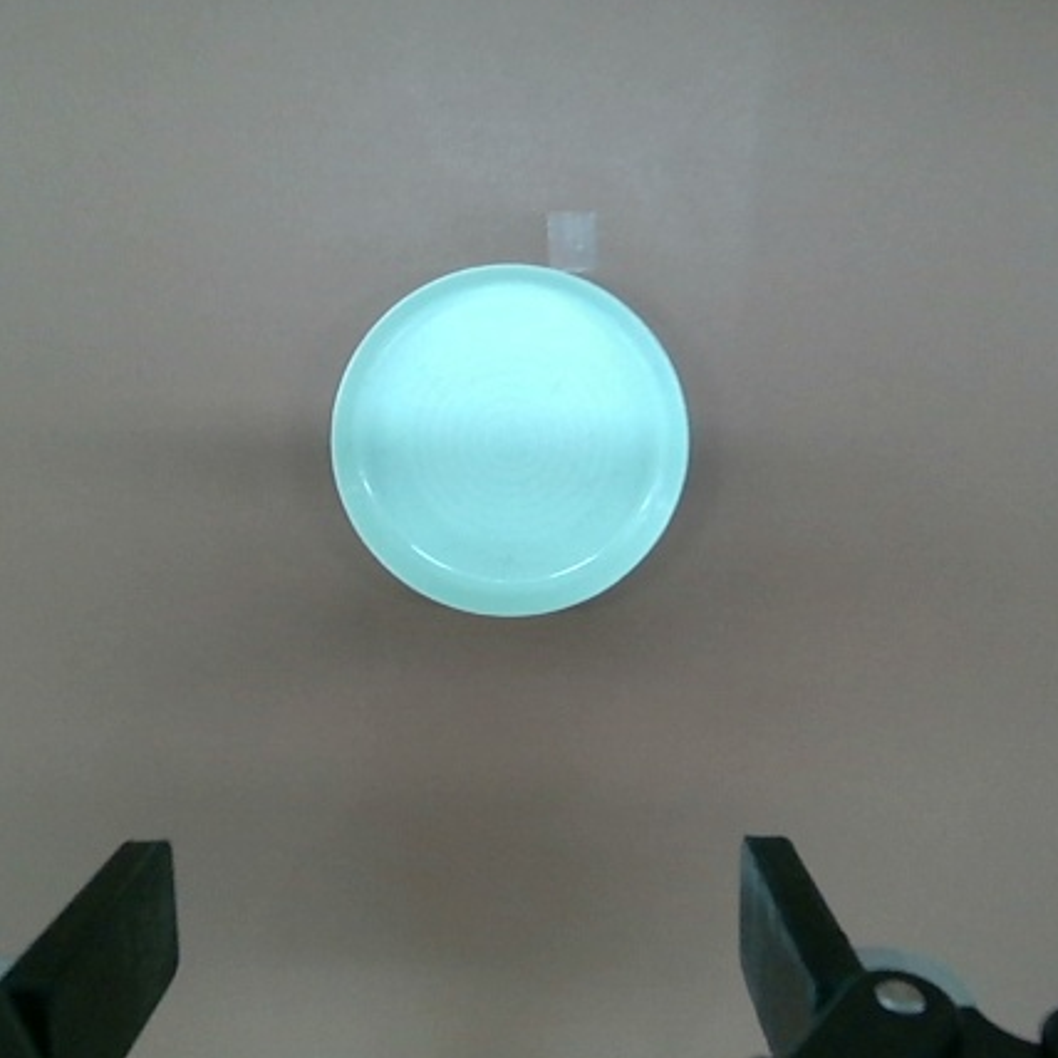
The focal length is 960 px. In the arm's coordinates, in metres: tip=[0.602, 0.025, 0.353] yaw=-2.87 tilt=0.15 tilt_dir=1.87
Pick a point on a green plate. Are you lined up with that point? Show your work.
Green plate: at (511, 442)
Where the gripper would land: (495, 452)
Error right in the image ≈ 0.009 m
Error up in the image ≈ 0.006 m
Image right, in the arm's axes = (cos(yaw), sin(yaw)) = (cos(-2.87), sin(-2.87)) = (-0.963, -0.268)
Image up, in the arm's axes = (-sin(yaw), cos(yaw)) = (0.268, -0.963)
Move = error right × image right + error up × image up = 0.009 × (-0.963, -0.268) + 0.006 × (0.268, -0.963) = (-0.007, -0.008) m
Target = tip + move = (0.602, 0.025) + (-0.007, -0.008) = (0.595, 0.017) m
Distance to move = √((-0.007)² + (-0.008)²) = 0.011 m
Lined up (within 0.02 m)? 0.011 < 0.02, so yes
